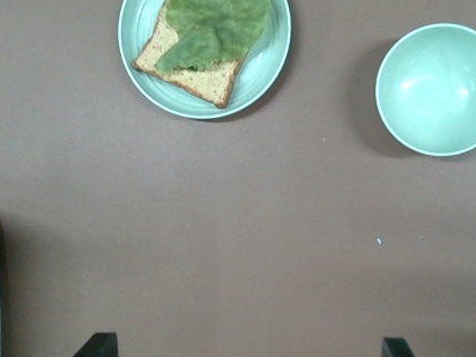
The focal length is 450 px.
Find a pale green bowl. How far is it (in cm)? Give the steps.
Position in the image: (443, 89)
Opposite edges: (443, 23), (443, 156)
Apparent size = 156 - 23 = 133 px
True size: about 13.8 cm
Depth = focal length * true size / apparent size = 450 * 13.8 / 133 = 46.7 cm
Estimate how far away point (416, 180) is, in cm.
51.6
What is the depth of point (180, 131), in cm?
53.6
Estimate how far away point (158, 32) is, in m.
0.510
